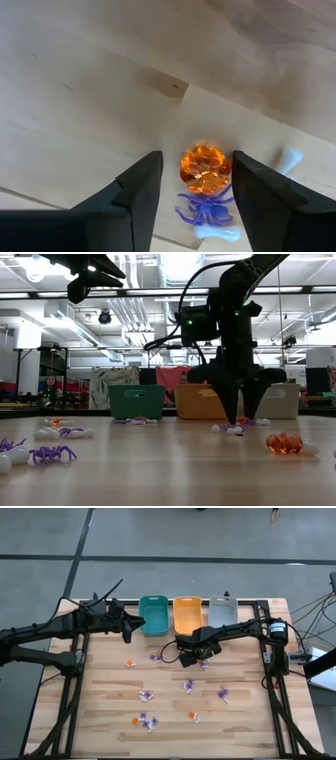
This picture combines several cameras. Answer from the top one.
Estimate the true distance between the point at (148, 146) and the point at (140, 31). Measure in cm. Straight line: 5.1 centimetres.
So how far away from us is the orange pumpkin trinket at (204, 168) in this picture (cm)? I'd estimate 10.7 centimetres.
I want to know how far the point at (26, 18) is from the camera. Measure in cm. Its depth is about 9.1 centimetres.
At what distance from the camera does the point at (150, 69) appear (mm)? Around 97 millimetres.
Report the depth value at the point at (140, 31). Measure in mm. Looks like 91 millimetres.
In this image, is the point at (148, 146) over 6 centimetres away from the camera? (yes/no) Yes
